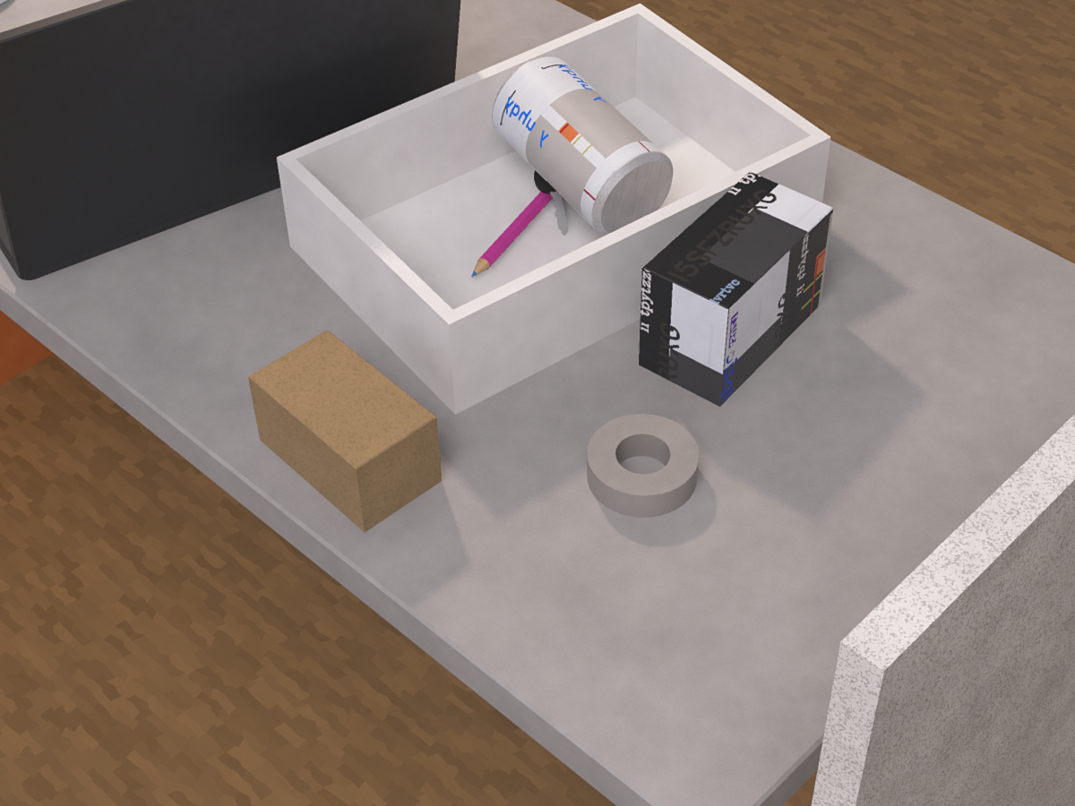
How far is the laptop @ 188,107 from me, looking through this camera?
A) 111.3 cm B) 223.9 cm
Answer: A
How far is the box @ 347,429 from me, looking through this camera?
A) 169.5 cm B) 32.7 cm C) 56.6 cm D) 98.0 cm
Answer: D
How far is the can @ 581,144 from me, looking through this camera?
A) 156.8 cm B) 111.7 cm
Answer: B
